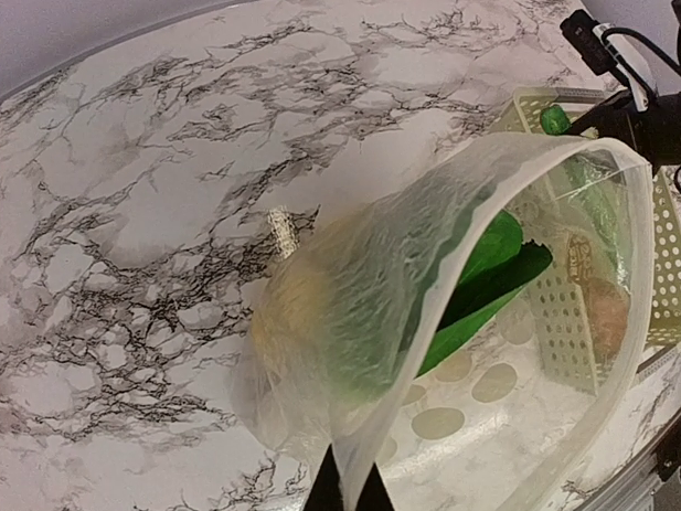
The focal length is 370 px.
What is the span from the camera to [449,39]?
39.4 cm

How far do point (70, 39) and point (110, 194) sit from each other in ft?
0.736

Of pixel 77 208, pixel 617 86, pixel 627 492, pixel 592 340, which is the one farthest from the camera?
pixel 617 86

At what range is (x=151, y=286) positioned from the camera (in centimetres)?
29.7

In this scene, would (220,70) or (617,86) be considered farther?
(617,86)

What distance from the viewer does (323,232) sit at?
326 millimetres

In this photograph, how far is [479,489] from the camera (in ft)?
0.987

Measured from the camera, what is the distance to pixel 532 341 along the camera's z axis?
0.333 m

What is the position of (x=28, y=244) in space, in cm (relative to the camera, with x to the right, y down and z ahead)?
(-31.3, -1.3, 28.3)

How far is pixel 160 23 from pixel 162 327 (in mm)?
346

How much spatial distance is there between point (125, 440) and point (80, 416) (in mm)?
51

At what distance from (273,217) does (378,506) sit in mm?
282

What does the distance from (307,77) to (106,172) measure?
22.3cm

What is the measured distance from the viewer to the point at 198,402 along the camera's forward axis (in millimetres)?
284

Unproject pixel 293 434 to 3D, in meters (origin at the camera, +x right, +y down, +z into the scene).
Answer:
(-0.041, 0.151, 0.290)

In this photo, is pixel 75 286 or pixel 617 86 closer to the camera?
pixel 75 286

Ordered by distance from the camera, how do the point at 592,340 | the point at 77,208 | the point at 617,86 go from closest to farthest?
the point at 592,340 → the point at 77,208 → the point at 617,86

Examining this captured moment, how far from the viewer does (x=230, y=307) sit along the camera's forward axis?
0.303 metres

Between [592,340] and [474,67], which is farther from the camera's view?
[474,67]

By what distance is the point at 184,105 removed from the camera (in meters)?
0.331

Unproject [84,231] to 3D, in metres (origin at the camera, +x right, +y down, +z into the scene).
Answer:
(-0.242, -0.024, 0.295)

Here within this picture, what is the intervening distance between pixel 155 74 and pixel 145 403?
1.073 feet

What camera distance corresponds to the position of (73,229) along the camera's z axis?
11.55 inches
